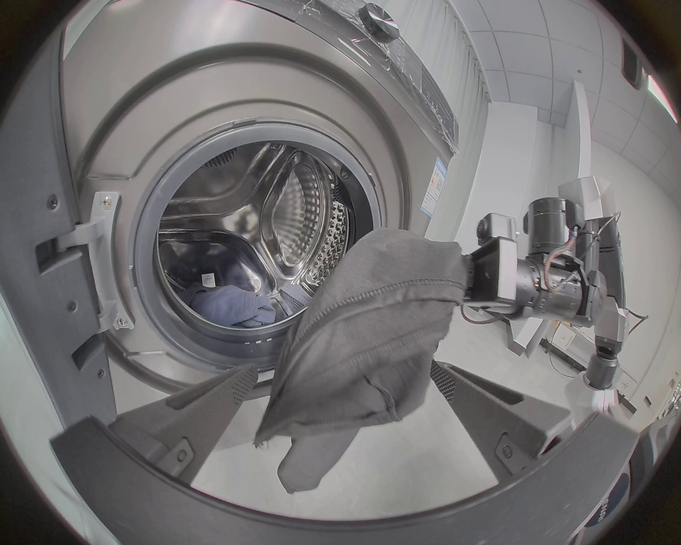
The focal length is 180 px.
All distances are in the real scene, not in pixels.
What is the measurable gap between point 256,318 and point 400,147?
37.7 cm

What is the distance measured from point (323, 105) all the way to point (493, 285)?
0.759 feet

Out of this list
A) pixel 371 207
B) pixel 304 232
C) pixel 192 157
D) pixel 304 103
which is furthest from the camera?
pixel 304 232

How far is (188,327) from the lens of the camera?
19.4cm

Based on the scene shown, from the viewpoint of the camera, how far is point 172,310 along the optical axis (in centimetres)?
17.4

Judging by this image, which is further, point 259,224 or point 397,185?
point 259,224

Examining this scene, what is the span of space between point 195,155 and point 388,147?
23.1cm

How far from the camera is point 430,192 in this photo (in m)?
0.330

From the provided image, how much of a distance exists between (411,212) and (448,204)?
5.358ft

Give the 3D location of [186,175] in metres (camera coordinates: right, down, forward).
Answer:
(-0.123, -0.077, 0.109)

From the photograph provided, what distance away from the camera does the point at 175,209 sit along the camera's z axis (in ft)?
1.000

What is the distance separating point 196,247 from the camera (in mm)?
385

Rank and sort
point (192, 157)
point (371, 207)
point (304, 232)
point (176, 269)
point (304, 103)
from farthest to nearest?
1. point (304, 232)
2. point (176, 269)
3. point (371, 207)
4. point (304, 103)
5. point (192, 157)

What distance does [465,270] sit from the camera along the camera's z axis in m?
0.138

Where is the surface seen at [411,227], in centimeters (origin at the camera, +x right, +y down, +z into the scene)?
(13.8, -8.5, 33.9)

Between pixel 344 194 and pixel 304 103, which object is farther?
pixel 344 194

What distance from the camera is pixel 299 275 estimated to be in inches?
22.58

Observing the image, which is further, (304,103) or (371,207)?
(371,207)

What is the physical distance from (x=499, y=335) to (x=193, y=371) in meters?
2.098

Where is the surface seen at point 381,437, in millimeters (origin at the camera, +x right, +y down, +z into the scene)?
(125, 508, 435)

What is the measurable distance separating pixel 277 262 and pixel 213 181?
0.275 metres

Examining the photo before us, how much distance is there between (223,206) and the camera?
0.362m

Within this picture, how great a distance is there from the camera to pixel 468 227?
192.8 cm
